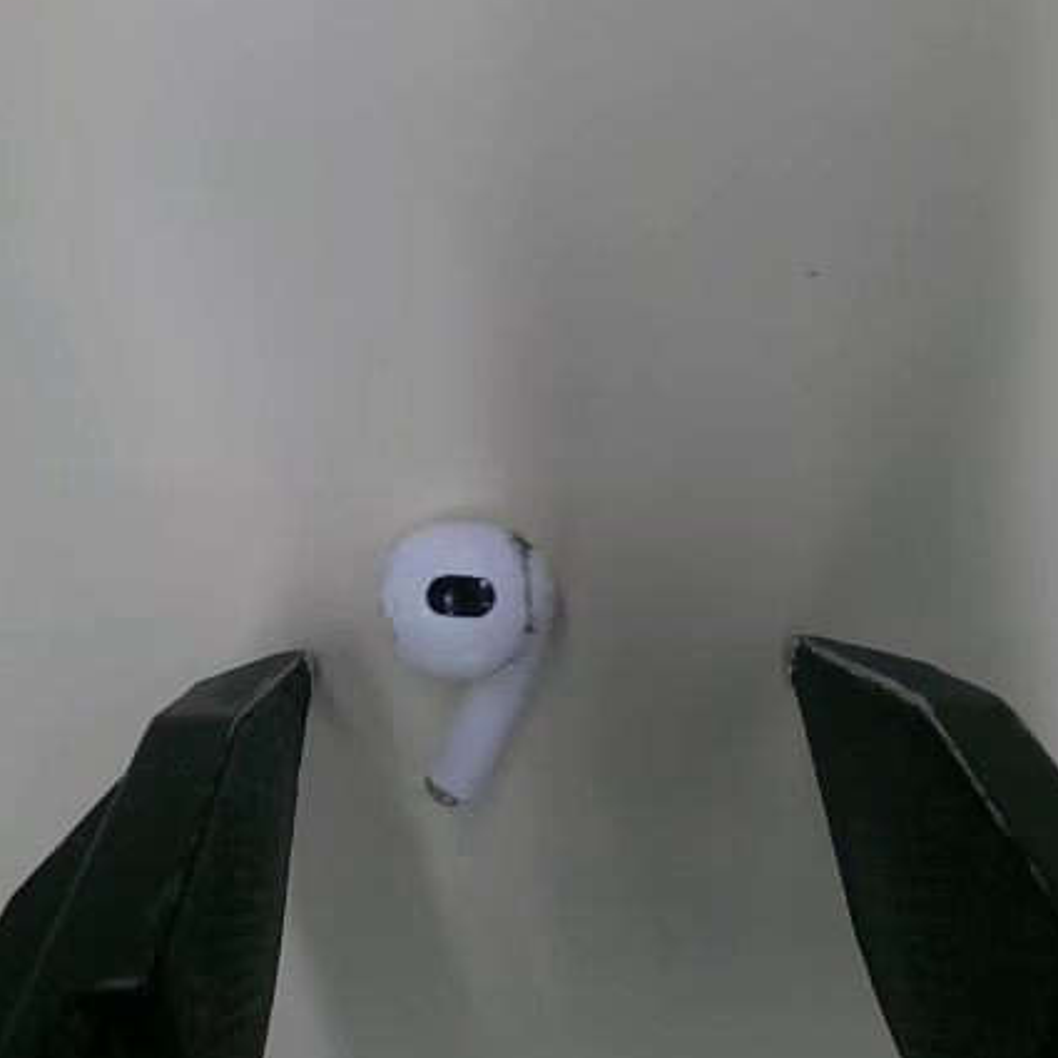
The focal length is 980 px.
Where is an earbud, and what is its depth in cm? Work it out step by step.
Location: (469, 591)
Endpoints: (448, 520), (505, 744)
Size in pixels = √((505 - 448)² + (744 - 520)²) = 231 px
Real size ≈ 2.7 cm
Depth = focal length × real size / size in pixels = 980 × 2.7 / 231 = 11.5 cm
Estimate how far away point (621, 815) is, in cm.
11.6
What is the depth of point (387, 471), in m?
0.106
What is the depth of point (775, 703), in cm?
11.1
